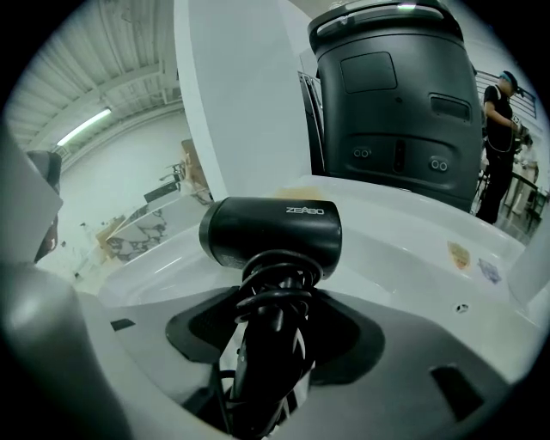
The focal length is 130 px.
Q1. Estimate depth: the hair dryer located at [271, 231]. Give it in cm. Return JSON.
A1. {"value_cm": 9.9}

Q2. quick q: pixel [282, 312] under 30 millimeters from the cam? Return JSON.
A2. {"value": false}

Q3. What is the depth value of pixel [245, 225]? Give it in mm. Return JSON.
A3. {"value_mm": 101}

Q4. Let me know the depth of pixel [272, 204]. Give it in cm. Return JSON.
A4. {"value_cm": 10.7}

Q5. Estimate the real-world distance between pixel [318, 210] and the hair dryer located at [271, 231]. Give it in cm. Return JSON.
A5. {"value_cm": 4.2}

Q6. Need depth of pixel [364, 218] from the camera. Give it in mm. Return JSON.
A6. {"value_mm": 158}

